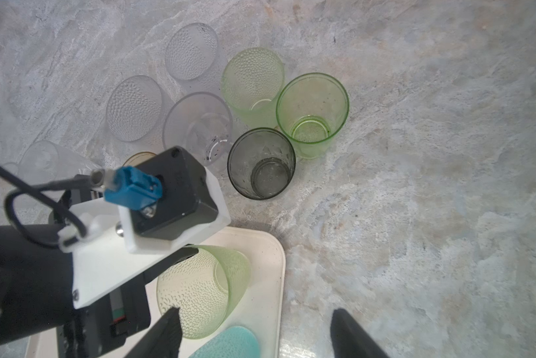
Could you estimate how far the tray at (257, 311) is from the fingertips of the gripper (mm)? 210
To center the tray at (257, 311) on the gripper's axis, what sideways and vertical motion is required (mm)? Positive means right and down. [3, 166]
